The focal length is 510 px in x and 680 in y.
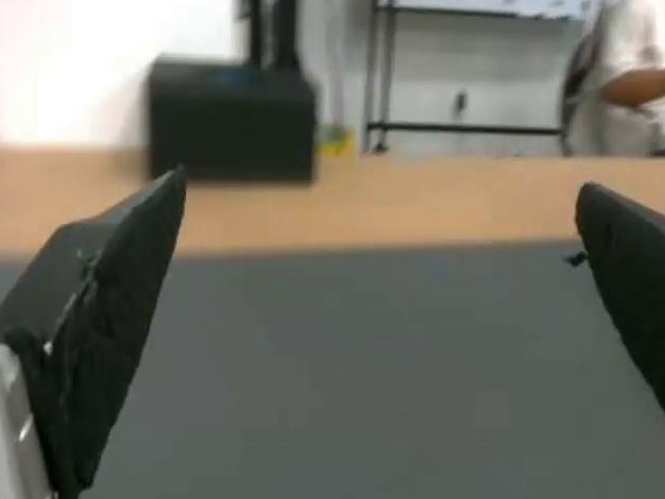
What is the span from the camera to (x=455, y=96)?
3157 millimetres

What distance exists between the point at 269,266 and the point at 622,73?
75.16 inches

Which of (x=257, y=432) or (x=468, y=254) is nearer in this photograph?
(x=257, y=432)

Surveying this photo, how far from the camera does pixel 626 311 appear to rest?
4.35 inches

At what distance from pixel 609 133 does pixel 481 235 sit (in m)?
1.724

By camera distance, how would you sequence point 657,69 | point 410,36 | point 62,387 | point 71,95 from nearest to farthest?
point 62,387 → point 71,95 → point 657,69 → point 410,36

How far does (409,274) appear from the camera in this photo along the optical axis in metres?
0.467

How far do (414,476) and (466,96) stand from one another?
3.099 meters

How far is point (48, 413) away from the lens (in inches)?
3.07

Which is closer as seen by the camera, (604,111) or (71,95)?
(71,95)

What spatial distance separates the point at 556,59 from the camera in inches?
127.29

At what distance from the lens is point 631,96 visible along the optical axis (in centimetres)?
185.1

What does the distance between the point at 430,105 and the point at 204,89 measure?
2.727m

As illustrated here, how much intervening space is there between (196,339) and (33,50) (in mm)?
466

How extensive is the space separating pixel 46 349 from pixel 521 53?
3458 mm

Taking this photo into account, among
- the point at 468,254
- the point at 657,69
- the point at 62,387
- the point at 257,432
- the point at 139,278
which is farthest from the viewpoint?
the point at 657,69

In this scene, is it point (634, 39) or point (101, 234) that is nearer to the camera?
point (101, 234)

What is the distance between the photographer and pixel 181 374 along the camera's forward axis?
1.104 ft

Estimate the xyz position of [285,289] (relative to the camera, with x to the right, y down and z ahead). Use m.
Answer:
(-0.039, 0.024, 0.428)

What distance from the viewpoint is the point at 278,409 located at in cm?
32.0

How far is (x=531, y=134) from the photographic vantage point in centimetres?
314.9

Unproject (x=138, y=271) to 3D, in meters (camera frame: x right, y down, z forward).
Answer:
(-0.040, 0.003, 0.105)

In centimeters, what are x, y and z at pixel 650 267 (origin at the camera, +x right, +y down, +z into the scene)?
(6.4, 0.3, 10.2)
